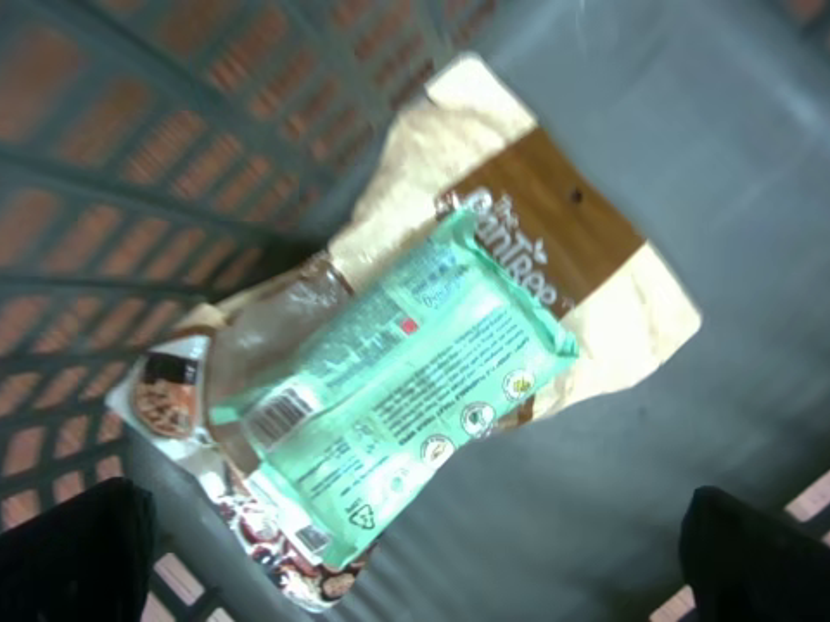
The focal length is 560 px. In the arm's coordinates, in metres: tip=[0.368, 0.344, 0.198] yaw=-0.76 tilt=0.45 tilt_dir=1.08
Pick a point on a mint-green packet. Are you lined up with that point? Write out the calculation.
Mint-green packet: pixel (395, 389)
Going straight down, the gripper lands at: (447, 398)
Gap right in the picture ≈ -0.019 m
Gap up in the picture ≈ 0.003 m
Picture right, in the arm's axes = (cos(yaw), sin(yaw)) = (cos(-0.76), sin(-0.76)) = (0.725, -0.689)
Picture up, in the arm's axes = (-sin(yaw), cos(yaw)) = (0.689, 0.725)
Move = gap right * picture right + gap up * picture up = -0.019 * (0.725, -0.689) + 0.003 * (0.689, 0.725) = (-0.012, 0.015) m
Target = tip + move = (0.368, 0.344) + (-0.012, 0.015) = (0.356, 0.359) m
Distance to move = sqrt((-0.012)^2 + 0.015^2) = 0.019 m
Lined up (within 0.02 m)? 0.019 < 0.02, so yes
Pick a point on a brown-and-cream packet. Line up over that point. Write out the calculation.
Brown-and-cream packet: pixel (583, 242)
Going straight down, the gripper lands at: (447, 398)
Gap right in the picture ≈ 0.052 m
Gap up in the picture ≈ 0.059 m
Picture right, in the arm's axes = (cos(yaw), sin(yaw)) = (cos(-0.76), sin(-0.76)) = (0.725, -0.689)
Picture up, in the arm's axes = (-sin(yaw), cos(yaw)) = (0.689, 0.725)
Move = gap right * picture right + gap up * picture up = 0.052 * (0.725, -0.689) + 0.059 * (0.689, 0.725) = (0.078, 0.007) m
Target = tip + move = (0.368, 0.344) + (0.078, 0.007) = (0.446, 0.351) m
Distance to move = sqrt(0.078^2 + 0.007^2) = 0.078 m
Lined up before the move (within 0.02 m)? 0.078 >= 0.02, so no
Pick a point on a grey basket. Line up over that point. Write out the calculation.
Grey basket: pixel (792, 225)
Going straight down, the gripper lands at: (447, 398)
Gap right in the picture ≈ 0.143 m
Gap up in the picture ≈ 0.069 m
Picture right, in the arm's axes = (cos(yaw), sin(yaw)) = (cos(-0.76), sin(-0.76)) = (0.725, -0.689)
Picture up, in the arm's axes = (-sin(yaw), cos(yaw)) = (0.689, 0.725)
Move = gap right * picture right + gap up * picture up = 0.143 * (0.725, -0.689) + 0.069 * (0.689, 0.725) = (0.151, -0.049) m
Target = tip + move = (0.368, 0.344) + (0.151, -0.049) = (0.519, 0.295) m
Distance to move = sqrt(0.151^2 + (-0.049)^2) = 0.159 m
Lined up before the move (within 0.02 m)? 0.159 >= 0.02, so no
